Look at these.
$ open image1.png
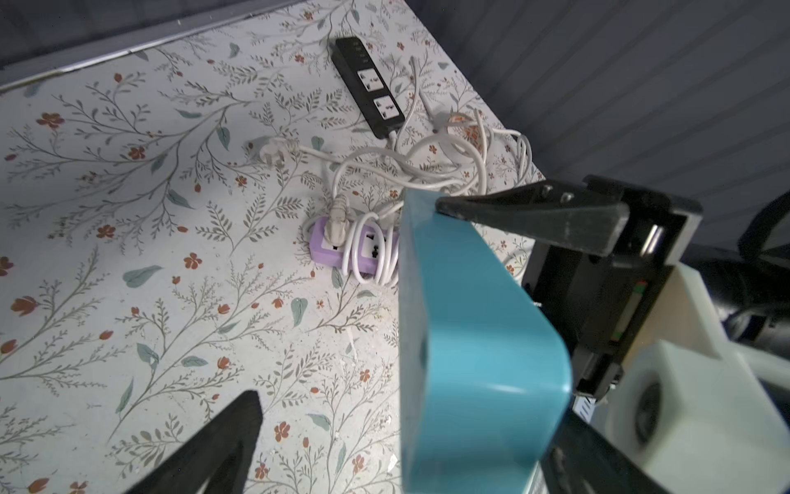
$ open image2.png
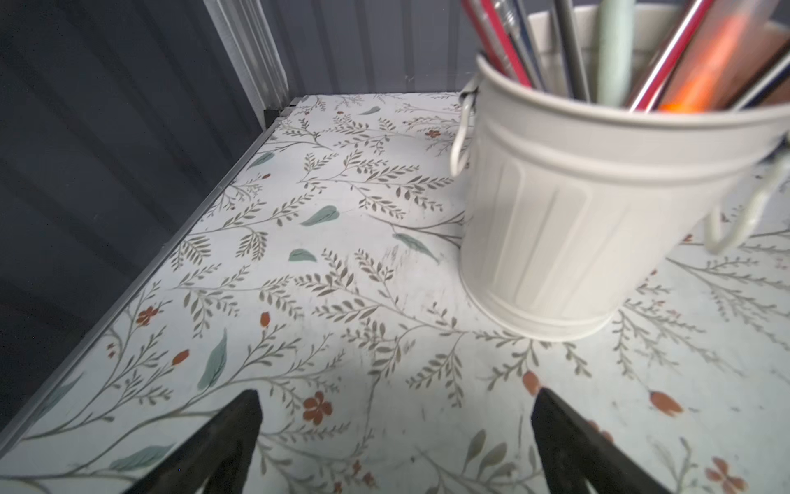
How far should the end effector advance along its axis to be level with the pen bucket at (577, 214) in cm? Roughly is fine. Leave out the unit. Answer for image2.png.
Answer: 2
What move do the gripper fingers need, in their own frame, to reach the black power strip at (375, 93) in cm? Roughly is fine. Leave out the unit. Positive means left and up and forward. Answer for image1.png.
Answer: (3, 9, 44)
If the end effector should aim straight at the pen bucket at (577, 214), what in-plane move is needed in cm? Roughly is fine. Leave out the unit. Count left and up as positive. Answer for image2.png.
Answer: (-6, 6)
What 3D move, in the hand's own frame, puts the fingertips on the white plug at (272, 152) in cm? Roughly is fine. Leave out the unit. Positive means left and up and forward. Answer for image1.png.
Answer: (16, 3, 30)
